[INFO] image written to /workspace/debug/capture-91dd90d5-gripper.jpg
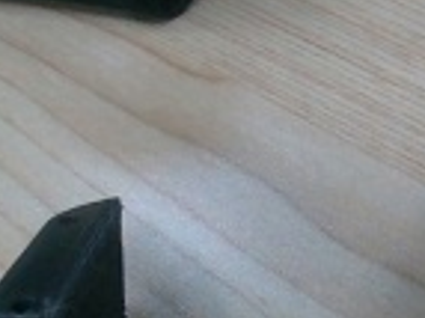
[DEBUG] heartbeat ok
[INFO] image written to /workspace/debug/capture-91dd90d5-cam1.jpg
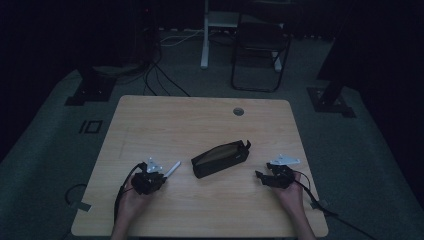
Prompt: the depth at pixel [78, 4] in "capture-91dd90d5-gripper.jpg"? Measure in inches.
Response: about 5.9 inches

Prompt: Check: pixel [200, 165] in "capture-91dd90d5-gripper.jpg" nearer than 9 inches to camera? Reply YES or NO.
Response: YES

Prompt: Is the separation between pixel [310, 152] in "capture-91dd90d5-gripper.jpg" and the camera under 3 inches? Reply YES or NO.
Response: NO

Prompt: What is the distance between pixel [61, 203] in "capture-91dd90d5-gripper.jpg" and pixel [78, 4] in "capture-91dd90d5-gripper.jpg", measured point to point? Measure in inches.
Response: about 2.1 inches

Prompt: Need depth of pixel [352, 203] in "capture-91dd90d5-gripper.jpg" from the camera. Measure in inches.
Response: about 4.6 inches

